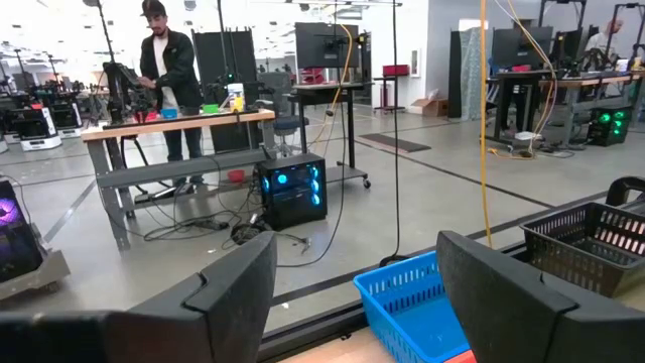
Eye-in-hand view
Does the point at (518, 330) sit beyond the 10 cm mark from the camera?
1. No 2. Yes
1.
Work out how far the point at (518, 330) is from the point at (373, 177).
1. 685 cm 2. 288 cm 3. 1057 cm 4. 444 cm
2.
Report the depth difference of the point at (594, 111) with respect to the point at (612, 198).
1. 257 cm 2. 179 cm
1.
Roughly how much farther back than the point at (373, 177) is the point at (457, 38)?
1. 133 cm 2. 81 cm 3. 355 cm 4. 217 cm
1.
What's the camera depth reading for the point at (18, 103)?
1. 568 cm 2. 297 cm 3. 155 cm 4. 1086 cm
2.
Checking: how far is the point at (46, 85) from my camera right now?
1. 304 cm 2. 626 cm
1.
